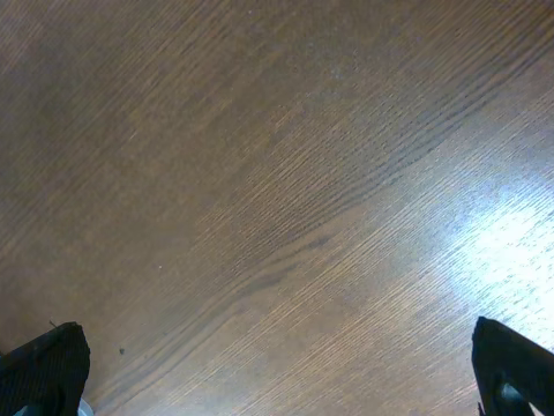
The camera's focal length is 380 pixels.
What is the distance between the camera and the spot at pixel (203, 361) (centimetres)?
33.6 cm
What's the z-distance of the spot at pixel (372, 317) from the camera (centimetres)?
32.3 cm
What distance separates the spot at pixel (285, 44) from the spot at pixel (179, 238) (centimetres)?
17.8 cm
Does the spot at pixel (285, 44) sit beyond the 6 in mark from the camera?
yes
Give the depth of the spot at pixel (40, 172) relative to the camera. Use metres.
0.308 m
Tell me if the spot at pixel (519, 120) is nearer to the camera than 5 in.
no
